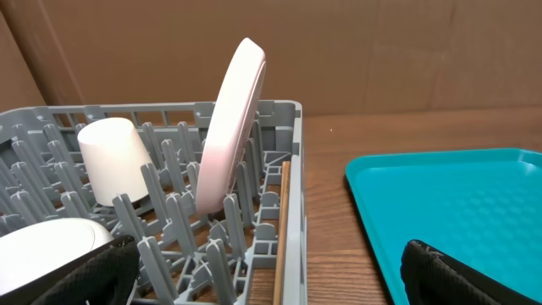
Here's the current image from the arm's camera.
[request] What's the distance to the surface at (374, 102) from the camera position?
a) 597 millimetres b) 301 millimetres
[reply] a
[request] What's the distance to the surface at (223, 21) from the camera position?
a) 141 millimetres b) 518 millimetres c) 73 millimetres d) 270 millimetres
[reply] b
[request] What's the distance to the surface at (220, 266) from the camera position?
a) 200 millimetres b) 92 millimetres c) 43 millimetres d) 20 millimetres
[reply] a
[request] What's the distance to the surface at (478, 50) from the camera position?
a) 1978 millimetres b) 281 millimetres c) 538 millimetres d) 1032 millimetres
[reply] c
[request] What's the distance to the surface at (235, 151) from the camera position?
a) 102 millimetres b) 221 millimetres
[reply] b
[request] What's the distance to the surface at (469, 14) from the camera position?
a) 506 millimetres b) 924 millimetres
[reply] a
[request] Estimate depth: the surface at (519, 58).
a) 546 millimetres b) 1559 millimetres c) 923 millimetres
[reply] a
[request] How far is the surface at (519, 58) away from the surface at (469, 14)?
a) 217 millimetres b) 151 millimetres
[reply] b
